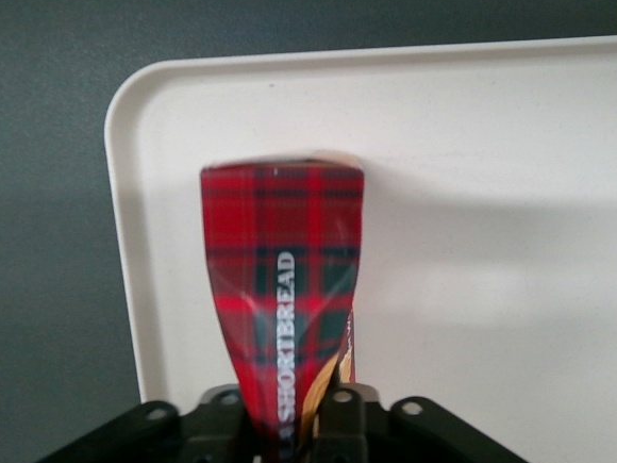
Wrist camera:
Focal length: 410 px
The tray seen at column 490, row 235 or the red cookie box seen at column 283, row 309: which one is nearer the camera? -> red cookie box
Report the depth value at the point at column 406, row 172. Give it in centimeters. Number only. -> 20.2
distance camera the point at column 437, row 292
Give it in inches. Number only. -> 8.3
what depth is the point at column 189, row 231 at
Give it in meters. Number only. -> 0.210
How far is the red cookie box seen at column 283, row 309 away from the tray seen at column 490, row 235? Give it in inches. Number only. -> 5.5
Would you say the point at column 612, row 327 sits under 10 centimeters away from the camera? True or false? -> False.
